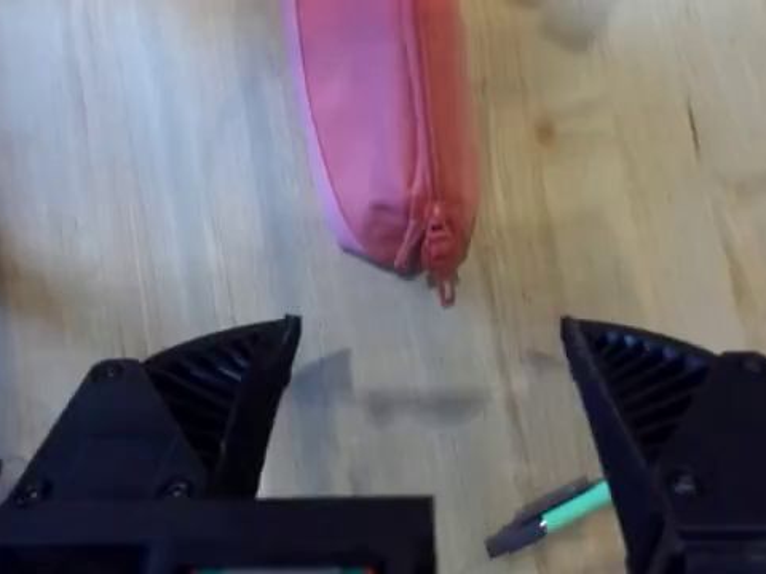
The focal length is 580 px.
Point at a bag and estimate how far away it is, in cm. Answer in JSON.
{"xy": [379, 126], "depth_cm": 25.3}
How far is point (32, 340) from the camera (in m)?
0.317
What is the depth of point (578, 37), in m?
0.338
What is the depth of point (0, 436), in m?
0.313
